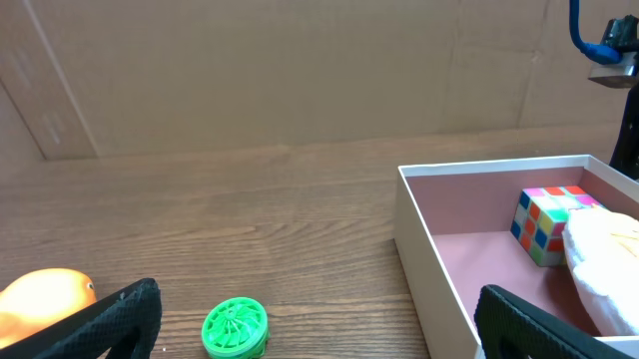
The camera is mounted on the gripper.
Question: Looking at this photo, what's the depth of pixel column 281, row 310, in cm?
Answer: 28.8 cm

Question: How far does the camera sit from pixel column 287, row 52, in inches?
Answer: 20.6 in

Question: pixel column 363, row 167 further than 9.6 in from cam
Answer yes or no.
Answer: yes

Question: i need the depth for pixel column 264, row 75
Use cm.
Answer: 54.0 cm

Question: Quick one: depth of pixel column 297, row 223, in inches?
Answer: 15.6 in

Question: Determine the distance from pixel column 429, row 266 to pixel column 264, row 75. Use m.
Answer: 0.429 m

